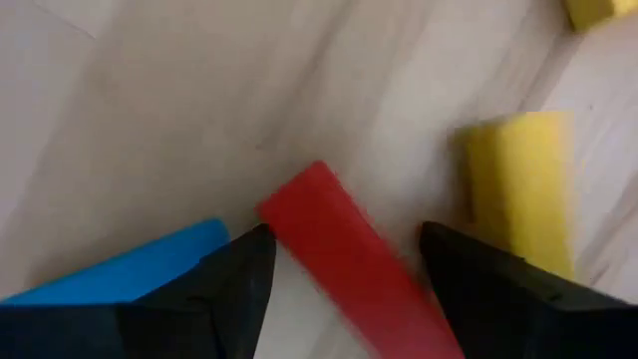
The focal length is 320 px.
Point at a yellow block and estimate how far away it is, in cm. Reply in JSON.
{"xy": [516, 148], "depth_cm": 8.7}
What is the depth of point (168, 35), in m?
0.11
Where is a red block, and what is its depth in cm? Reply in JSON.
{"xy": [313, 215], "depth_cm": 9.8}
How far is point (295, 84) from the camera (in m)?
0.11
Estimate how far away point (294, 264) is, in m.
0.11
